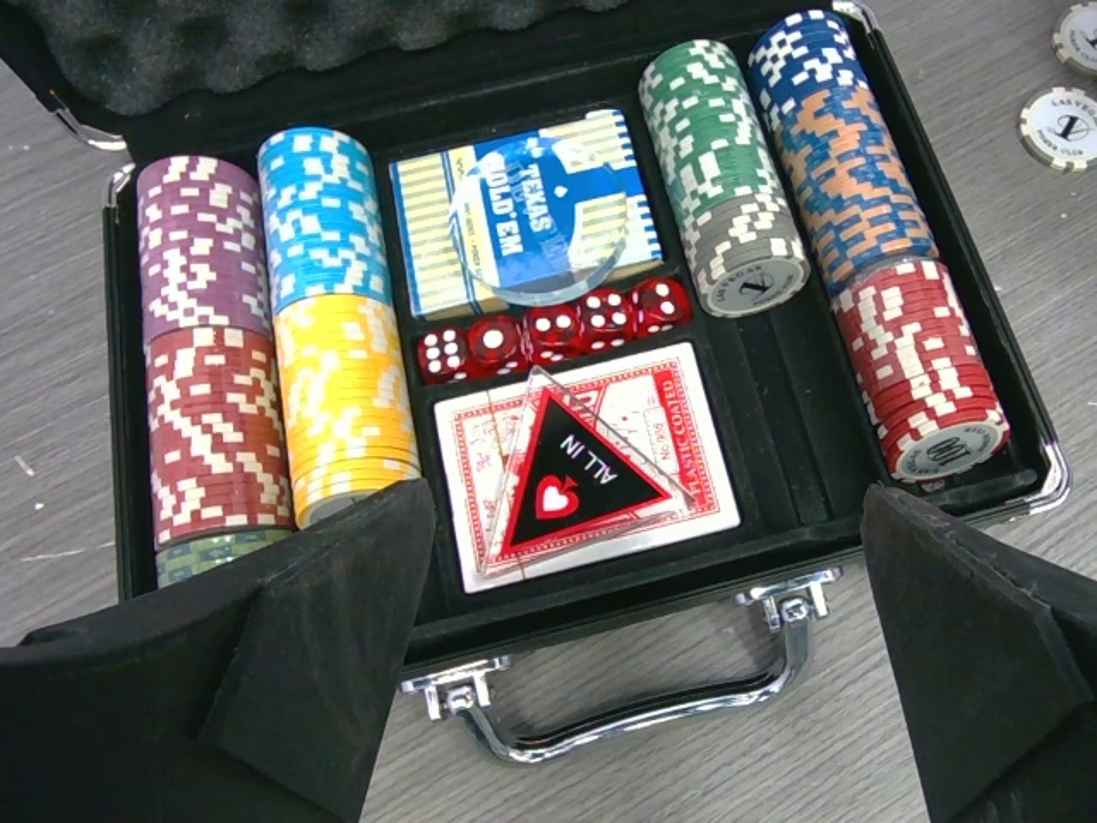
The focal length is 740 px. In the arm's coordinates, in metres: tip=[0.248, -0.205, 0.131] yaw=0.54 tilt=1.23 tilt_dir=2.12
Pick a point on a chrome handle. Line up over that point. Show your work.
Chrome handle: pixel (792, 600)
Where the gripper would land: (650, 563)
Gap right in the image ≈ 0.043 m
Gap up in the image ≈ -0.010 m
Image right, in the arm's axes = (cos(yaw), sin(yaw)) = (cos(0.54), sin(0.54)) = (0.858, 0.514)
Image up, in the arm's axes = (-sin(yaw), cos(yaw)) = (-0.514, 0.858)
Move = gap right × image right + gap up × image up = 0.043 × (0.858, 0.514) + (-0.010) × (-0.514, 0.858) = (0.042, 0.014) m
Target = tip + move = (0.248, -0.205) + (0.042, 0.014) = (0.290, -0.191) m
Distance to move = √(0.042² + 0.014²) = 0.044 m
Already lined up (within 0.02 m)? 0.044 ≥ 0.02, so no
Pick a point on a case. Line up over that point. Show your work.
Case: pixel (429, 95)
Where the gripper would land: (650, 563)
Gap right in the image ≈ -0.081 m
Gap up in the image ≈ 0.170 m
Image right, in the arm's axes = (cos(yaw), sin(yaw)) = (cos(0.54), sin(0.54)) = (0.858, 0.514)
Image up, in the arm's axes = (-sin(yaw), cos(yaw)) = (-0.514, 0.858)
Move = gap right × image right + gap up × image up = -0.081 × (0.858, 0.514) + 0.170 × (-0.514, 0.858) = (-0.157, 0.104) m
Target = tip + move = (0.248, -0.205) + (-0.157, 0.104) = (0.091, -0.101) m
Distance to move = √((-0.157)² + 0.104²) = 0.188 m
Already lined up (within 0.02 m)? 0.188 ≥ 0.02, so no
